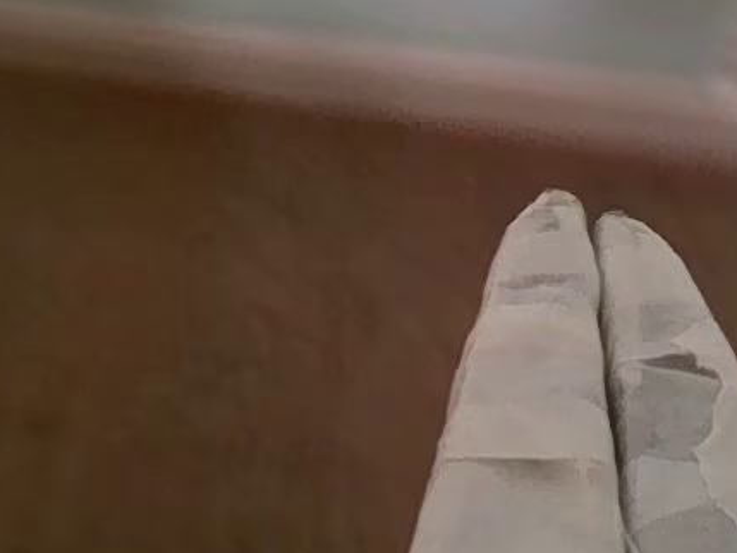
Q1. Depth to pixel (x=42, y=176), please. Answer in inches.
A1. Pixel (x=42, y=176) sits about 34.7 in away.

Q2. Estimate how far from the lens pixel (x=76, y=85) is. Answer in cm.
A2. Pixel (x=76, y=85) sits about 89.7 cm away.

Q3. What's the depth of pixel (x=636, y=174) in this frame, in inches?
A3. Estimated at 33.5 in.

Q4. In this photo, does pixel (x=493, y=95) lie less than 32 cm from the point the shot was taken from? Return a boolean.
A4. False

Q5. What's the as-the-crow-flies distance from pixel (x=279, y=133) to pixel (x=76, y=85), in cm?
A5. Just about 16.4 cm.

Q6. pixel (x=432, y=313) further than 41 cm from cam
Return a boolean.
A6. True

